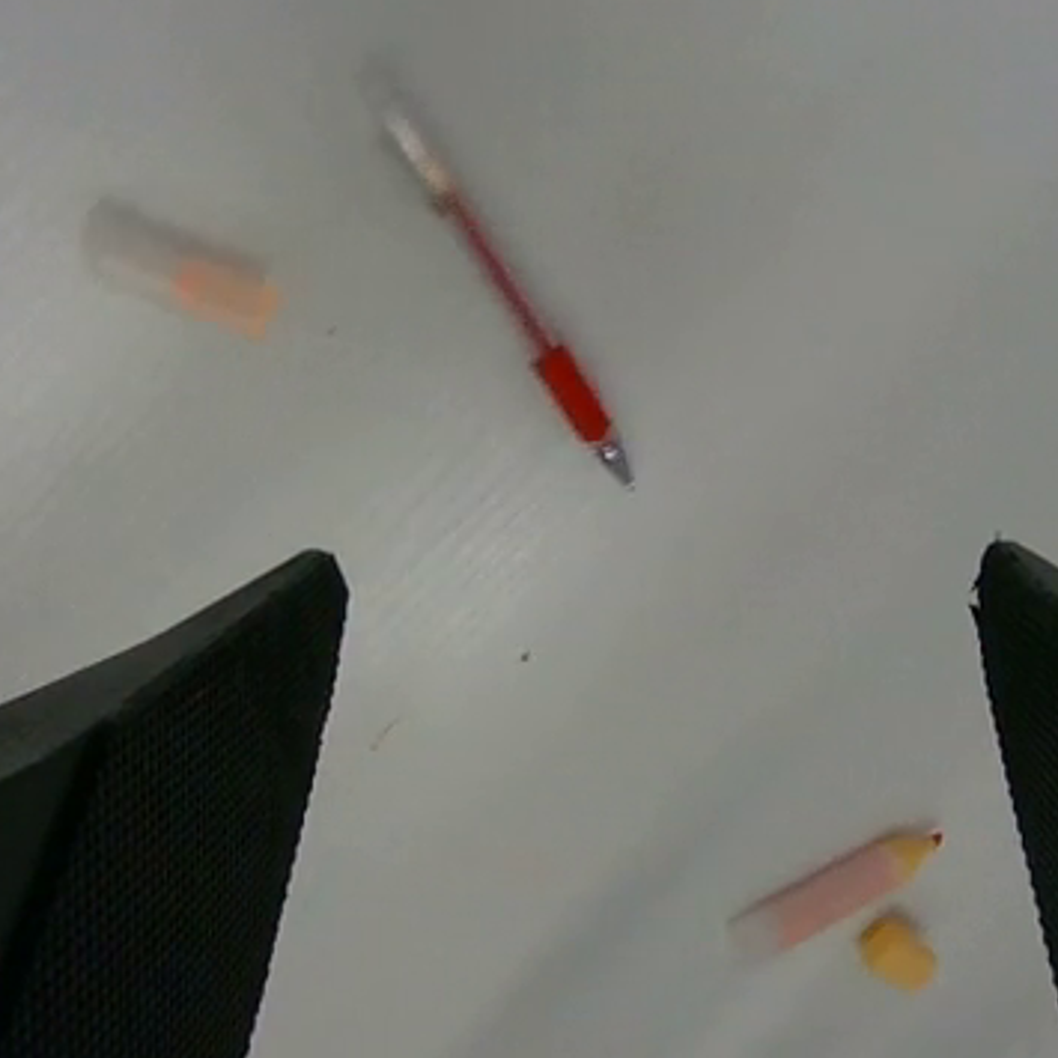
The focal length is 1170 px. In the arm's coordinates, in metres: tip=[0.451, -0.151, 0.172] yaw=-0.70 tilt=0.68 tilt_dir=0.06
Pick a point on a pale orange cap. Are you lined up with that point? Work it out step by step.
Pale orange cap: pixel (186, 272)
Going straight down, the gripper lands at: (320, 262)
Gap right in the picture ≈ -0.029 m
Gap up in the picture ≈ 0.002 m
Picture right, in the arm's axes = (cos(yaw), sin(yaw)) = (cos(-0.70), sin(-0.70)) = (0.765, -0.644)
Picture up, in the arm's axes = (-sin(yaw), cos(yaw)) = (0.644, 0.765)
Move = gap right × picture right + gap up × picture up = -0.029 × (0.765, -0.644) + 0.002 × (0.644, 0.765) = (-0.021, 0.020) m
Target = tip + move = (0.451, -0.151) + (-0.021, 0.020) = (0.430, -0.131) m
Length of the move = √((-0.021)² + 0.020²) = 0.029 m
Lined up (within 0.02 m)? 0.029 ≥ 0.02, so no
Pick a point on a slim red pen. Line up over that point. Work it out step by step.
Slim red pen: pixel (514, 299)
Going straight down, the gripper lands at: (320, 262)
Gap right in the picture ≈ 0.047 m
Gap up in the picture ≈ -0.017 m
Picture right, in the arm's axes = (cos(yaw), sin(yaw)) = (cos(-0.70), sin(-0.70)) = (0.765, -0.644)
Picture up, in the arm's axes = (-sin(yaw), cos(yaw)) = (0.644, 0.765)
Move = gap right × picture right + gap up × picture up = 0.047 × (0.765, -0.644) + (-0.017) × (0.644, 0.765) = (0.025, -0.043) m
Target = tip + move = (0.451, -0.151) + (0.025, -0.043) = (0.476, -0.194) m
Length of the move = √(0.025² + (-0.043)²) = 0.050 m
Already lined up (within 0.02 m)? 0.050 ≥ 0.02, so no
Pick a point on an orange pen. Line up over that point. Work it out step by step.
Orange pen: pixel (832, 892)
Going straight down, the gripper lands at: (320, 262)
Gap right in the picture ≈ 0.171 m
Gap up in the picture ≈ -0.294 m
Picture right, in the arm's axes = (cos(yaw), sin(yaw)) = (cos(-0.70), sin(-0.70)) = (0.765, -0.644)
Picture up, in the arm's axes = (-sin(yaw), cos(yaw)) = (0.644, 0.765)
Move = gap right × picture right + gap up × picture up = 0.171 × (0.765, -0.644) + (-0.294) × (0.644, 0.765) = (-0.059, -0.335) m
Target = tip + move = (0.451, -0.151) + (-0.059, -0.335) = (0.392, -0.486) m
Length of the move = √((-0.059)² + (-0.335)²) = 0.340 m
Already lined up (within 0.02 m)? 0.340 ≥ 0.02, so no
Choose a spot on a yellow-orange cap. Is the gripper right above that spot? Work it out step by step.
Yellow-orange cap: pixel (892, 958)
Going straight down, the gripper lands at: (320, 262)
Gap right in the picture ≈ 0.205 m
Gap up in the picture ≈ -0.348 m
Picture right, in the arm's axes = (cos(yaw), sin(yaw)) = (cos(-0.70), sin(-0.70)) = (0.765, -0.644)
Picture up, in the arm's axes = (-sin(yaw), cos(yaw)) = (0.644, 0.765)
Move = gap right × picture right + gap up × picture up = 0.205 × (0.765, -0.644) + (-0.348) × (0.644, 0.765) = (-0.067, -0.398) m
Target = tip + move = (0.451, -0.151) + (-0.067, -0.398) = (0.384, -0.549) m
Length of the move = √((-0.067)² + (-0.398)²) = 0.404 m
Lined up (within 0.02 m)? 0.404 ≥ 0.02, so no
